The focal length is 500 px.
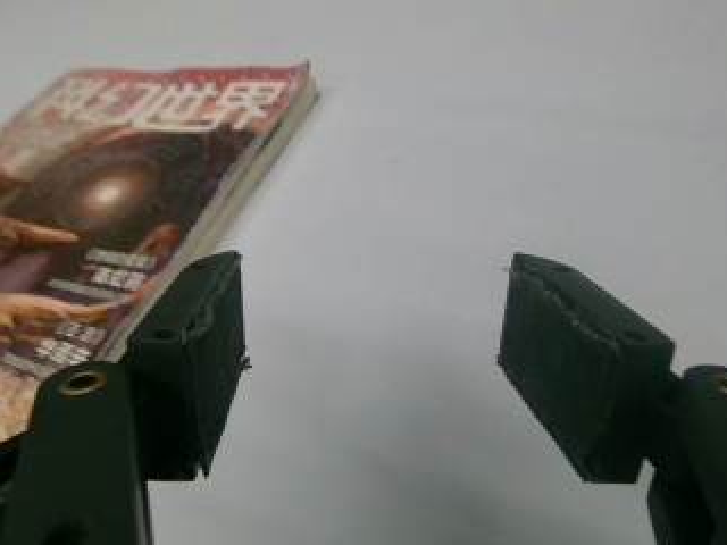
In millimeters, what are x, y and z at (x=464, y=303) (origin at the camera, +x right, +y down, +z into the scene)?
(34, 10, 172)

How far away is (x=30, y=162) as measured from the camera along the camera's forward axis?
0.25m

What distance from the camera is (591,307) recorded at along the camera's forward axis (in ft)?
0.26

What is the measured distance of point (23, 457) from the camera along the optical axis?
0.05 m

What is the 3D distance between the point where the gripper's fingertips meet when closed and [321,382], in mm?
56

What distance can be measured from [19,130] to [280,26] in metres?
0.17

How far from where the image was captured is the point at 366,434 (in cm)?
14.6

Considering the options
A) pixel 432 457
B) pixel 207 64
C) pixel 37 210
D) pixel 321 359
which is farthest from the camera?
pixel 207 64

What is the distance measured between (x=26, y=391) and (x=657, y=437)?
17.5 centimetres

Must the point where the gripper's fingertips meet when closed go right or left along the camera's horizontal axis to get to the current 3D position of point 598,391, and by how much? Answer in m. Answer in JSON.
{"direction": "right", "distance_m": 0.032}

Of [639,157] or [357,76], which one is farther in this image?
[357,76]

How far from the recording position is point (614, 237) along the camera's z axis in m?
0.18

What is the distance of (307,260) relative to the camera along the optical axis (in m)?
0.19

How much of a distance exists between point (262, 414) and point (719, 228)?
6.66 inches

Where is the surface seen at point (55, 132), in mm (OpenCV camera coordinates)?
(-171, -78, 262)

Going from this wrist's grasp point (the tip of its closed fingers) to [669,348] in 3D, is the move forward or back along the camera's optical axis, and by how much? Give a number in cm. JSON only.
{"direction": "back", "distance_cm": 4.2}

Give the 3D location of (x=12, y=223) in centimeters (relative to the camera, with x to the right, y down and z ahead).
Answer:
(-16.2, -2.3, 21.6)

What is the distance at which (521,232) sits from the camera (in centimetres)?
18.8

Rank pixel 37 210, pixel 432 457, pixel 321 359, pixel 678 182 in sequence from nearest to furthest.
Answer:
pixel 432 457 → pixel 321 359 → pixel 678 182 → pixel 37 210

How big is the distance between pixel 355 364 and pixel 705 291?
115 mm

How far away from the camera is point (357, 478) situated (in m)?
0.14

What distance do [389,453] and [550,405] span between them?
67 mm

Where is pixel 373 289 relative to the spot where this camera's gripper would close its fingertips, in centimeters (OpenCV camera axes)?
(0.2, 0.0, 6.6)

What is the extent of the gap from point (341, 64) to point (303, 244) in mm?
138

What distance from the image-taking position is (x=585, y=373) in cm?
7.7

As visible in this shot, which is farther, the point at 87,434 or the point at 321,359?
the point at 321,359
